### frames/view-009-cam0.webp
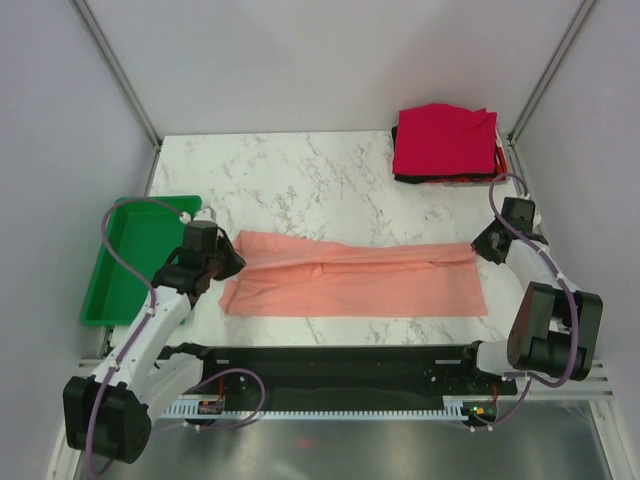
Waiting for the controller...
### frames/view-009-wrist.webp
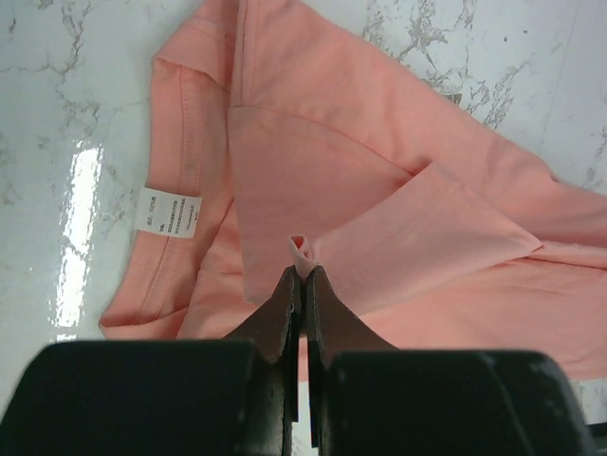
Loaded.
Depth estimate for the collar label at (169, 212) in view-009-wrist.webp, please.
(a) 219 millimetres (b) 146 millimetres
a
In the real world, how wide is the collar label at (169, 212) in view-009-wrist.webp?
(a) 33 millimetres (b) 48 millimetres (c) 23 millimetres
a
